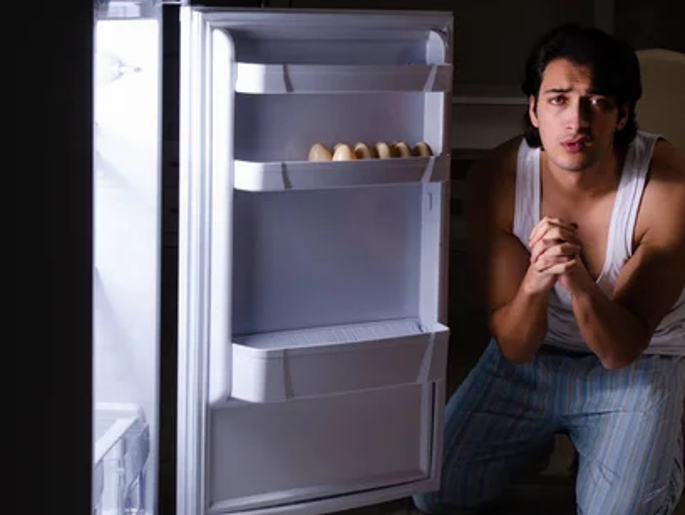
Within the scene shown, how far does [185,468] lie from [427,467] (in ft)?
1.44

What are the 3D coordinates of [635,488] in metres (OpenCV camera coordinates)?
(0.47, 0.37, 2.39)

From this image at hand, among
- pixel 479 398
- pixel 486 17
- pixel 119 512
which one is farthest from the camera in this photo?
pixel 486 17

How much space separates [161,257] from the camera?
223 cm

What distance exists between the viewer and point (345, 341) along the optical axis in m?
2.28

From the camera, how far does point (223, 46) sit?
2124 millimetres

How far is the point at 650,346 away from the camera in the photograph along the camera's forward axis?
244cm

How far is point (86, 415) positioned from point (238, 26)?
2.72 ft

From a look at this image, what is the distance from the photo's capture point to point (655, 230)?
2347 mm

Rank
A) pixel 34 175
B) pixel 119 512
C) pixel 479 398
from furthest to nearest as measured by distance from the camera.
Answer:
pixel 479 398
pixel 119 512
pixel 34 175

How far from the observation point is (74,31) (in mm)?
1346

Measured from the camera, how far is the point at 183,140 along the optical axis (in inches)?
85.4

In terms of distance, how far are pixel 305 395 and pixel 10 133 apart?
3.90 feet

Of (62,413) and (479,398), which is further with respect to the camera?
(479,398)

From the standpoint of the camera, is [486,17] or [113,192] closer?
[113,192]

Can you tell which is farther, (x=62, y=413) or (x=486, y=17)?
(x=486, y=17)

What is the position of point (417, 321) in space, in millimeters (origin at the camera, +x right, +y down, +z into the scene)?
(123, 104, 2426)

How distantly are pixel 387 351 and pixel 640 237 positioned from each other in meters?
0.45

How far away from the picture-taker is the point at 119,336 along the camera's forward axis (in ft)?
7.16

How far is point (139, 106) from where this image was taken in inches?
84.7

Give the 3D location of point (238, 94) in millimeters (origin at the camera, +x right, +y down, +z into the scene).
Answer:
(-155, -243, 2223)

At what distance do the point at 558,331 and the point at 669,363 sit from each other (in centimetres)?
19

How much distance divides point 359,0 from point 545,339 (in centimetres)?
364
